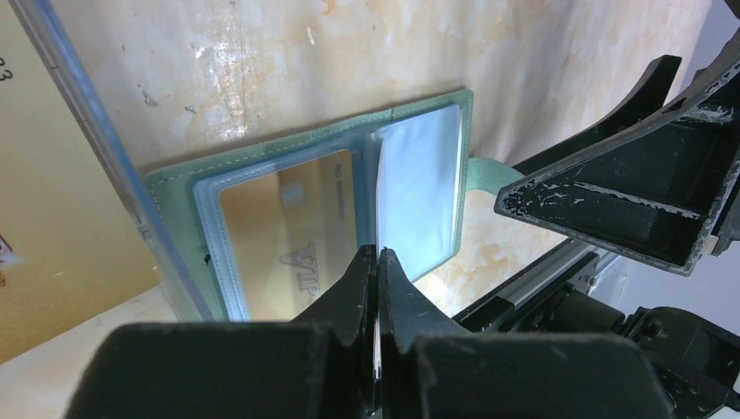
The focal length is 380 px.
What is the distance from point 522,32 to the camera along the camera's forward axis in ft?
0.71

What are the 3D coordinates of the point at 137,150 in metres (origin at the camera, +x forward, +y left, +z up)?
(0.112, 0.072, 0.018)

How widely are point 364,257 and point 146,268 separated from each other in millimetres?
65

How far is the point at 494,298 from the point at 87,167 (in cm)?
31.8

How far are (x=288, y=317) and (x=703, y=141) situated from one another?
18.8cm

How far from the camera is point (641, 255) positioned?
157 mm

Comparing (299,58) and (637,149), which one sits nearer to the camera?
(299,58)

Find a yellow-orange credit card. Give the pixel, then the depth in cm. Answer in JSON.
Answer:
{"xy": [289, 223], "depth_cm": 15.2}

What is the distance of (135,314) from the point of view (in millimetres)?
129

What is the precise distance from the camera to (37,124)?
0.248 ft

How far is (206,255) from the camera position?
0.14 meters

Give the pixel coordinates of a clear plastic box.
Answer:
(83,122)

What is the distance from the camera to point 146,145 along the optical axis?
11.3 centimetres

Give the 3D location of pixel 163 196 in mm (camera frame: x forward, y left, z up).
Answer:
(119, 68, 4)

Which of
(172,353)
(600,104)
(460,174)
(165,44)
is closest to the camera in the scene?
(172,353)

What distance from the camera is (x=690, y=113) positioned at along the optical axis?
0.14 m

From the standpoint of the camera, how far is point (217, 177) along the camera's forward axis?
127mm

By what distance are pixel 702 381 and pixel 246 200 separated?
0.36 metres

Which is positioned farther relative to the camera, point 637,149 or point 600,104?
point 600,104
